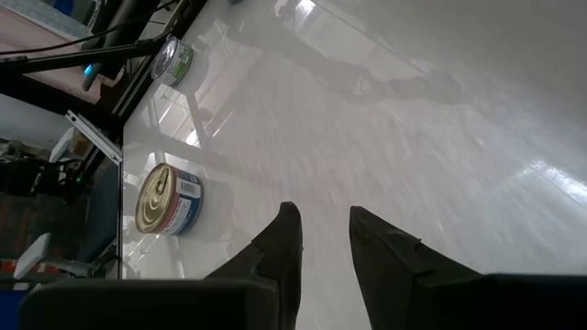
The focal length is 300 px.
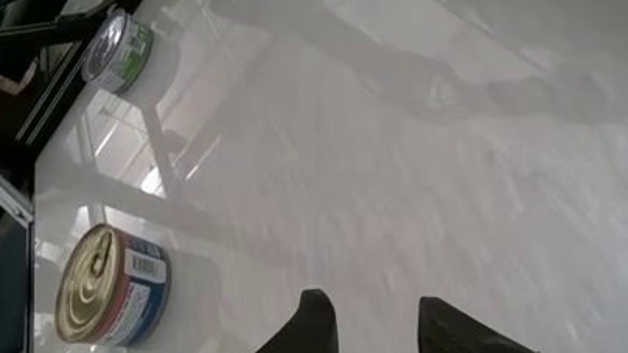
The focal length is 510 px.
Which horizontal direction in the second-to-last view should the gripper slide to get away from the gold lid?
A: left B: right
B: right
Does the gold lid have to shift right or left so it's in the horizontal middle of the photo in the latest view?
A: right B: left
A: right
